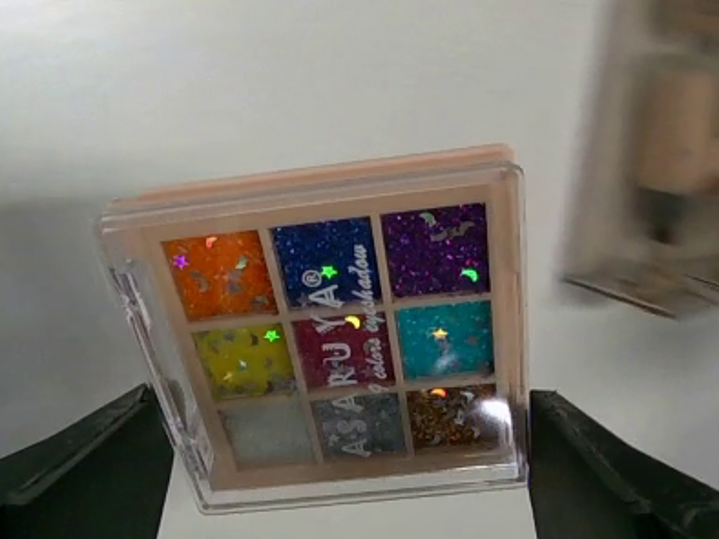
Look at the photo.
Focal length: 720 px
**Question:** Would you say the brown eyeshadow palette at (325, 315) is wider than 0.13 m?
(A) No (B) Yes
**Answer:** (A)

